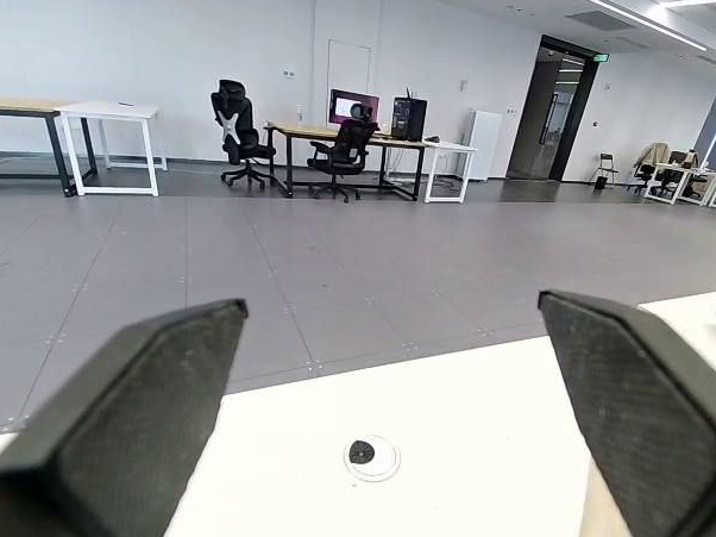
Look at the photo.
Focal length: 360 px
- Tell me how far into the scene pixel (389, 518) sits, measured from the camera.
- 318mm or so.
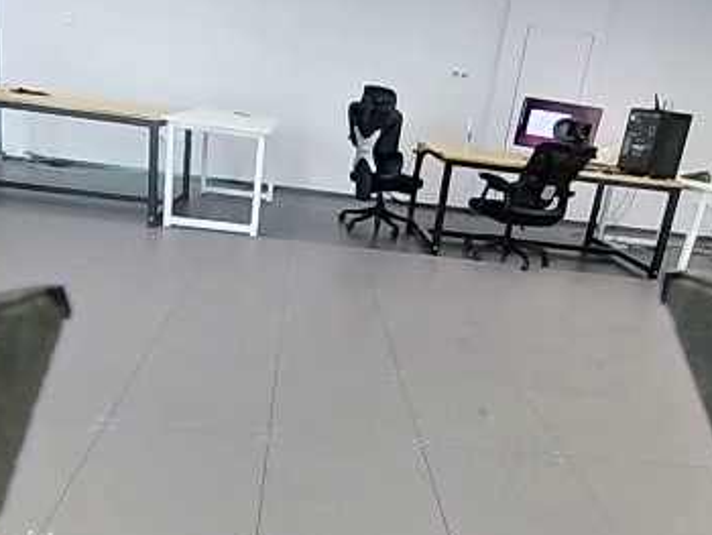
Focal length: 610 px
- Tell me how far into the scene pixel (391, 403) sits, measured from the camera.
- 2105mm or so.
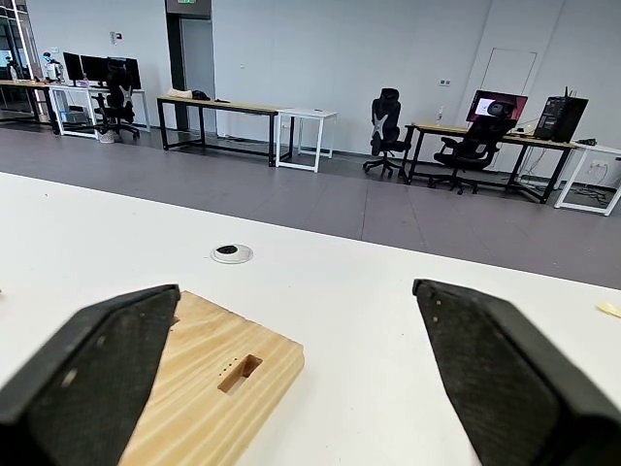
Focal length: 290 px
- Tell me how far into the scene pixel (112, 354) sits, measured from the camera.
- 65mm or so.
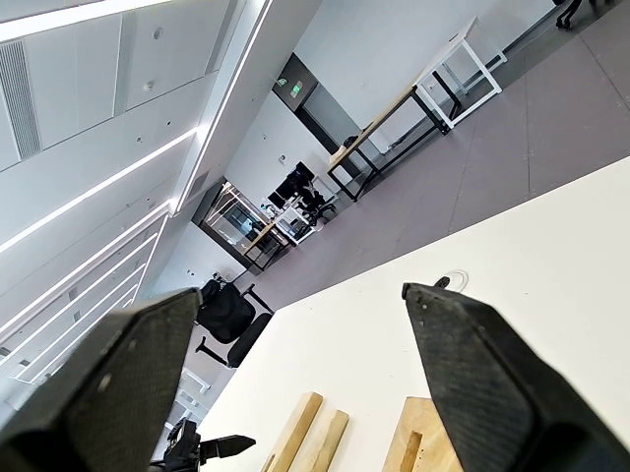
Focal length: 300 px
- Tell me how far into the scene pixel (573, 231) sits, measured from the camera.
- 310mm or so.
